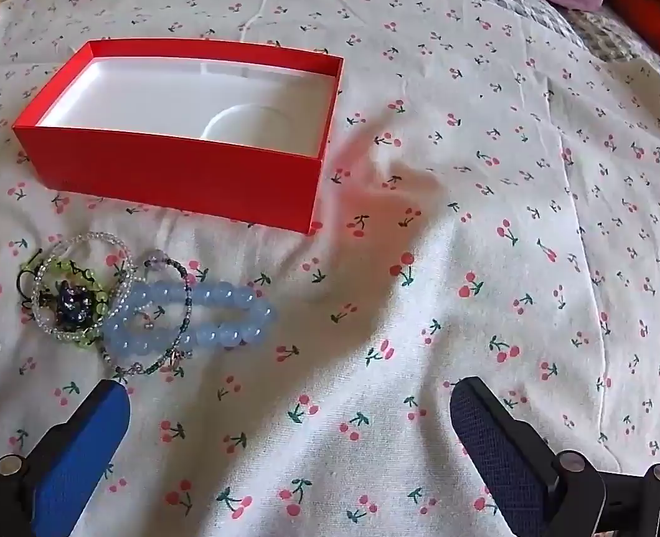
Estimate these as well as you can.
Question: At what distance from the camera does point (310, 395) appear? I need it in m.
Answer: 0.151 m.

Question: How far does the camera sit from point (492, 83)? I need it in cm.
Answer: 29.3 cm.

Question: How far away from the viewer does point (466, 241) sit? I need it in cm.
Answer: 20.0 cm.

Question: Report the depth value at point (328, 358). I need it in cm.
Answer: 16.2 cm.

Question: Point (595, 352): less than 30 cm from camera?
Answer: Yes.

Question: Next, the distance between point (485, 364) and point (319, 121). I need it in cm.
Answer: 15.4 cm.

